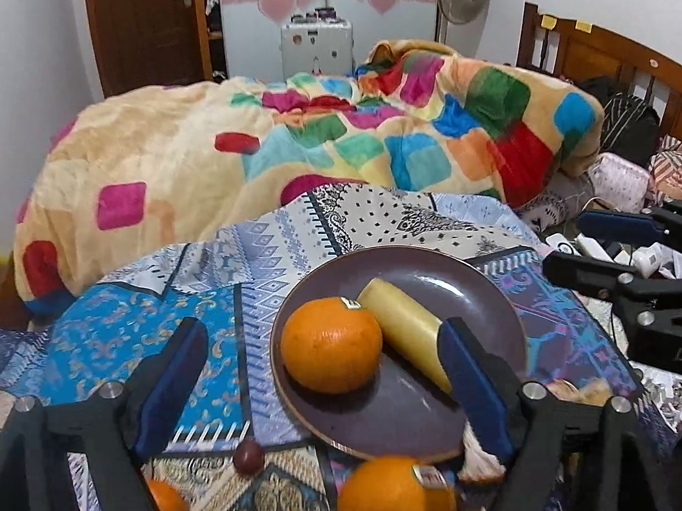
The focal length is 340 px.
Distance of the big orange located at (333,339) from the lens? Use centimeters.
19.4 centimeters.
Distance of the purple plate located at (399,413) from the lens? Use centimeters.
19.9 centimeters.
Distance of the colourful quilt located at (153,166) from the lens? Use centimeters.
52.0 centimeters.
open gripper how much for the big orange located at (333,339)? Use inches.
2.5 inches.
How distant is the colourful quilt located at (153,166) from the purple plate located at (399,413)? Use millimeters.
525 millimeters.
